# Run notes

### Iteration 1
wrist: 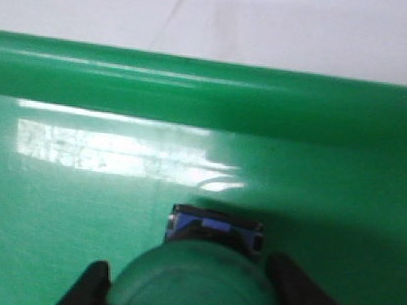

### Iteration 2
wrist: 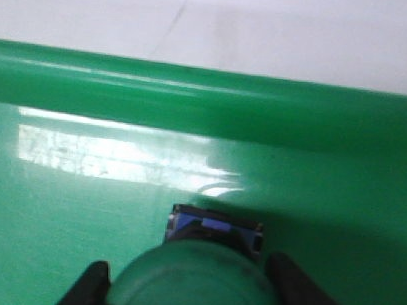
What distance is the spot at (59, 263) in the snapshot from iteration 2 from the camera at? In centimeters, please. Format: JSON {"result_cm": 19}
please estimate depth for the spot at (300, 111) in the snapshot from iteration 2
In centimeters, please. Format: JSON {"result_cm": 15}
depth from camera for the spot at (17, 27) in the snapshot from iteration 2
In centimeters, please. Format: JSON {"result_cm": 19}
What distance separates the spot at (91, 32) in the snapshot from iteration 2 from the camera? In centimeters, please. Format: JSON {"result_cm": 18}
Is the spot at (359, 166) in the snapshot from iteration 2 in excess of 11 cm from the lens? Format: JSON {"result": true}
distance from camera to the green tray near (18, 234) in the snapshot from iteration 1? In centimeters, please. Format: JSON {"result_cm": 19}
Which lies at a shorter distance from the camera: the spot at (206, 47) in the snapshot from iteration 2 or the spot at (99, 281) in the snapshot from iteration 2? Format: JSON {"result": "spot at (99, 281) in the snapshot from iteration 2"}
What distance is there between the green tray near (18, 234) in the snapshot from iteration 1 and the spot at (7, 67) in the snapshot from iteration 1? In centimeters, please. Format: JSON {"result_cm": 7}
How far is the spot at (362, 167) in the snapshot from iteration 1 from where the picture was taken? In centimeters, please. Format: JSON {"result_cm": 17}
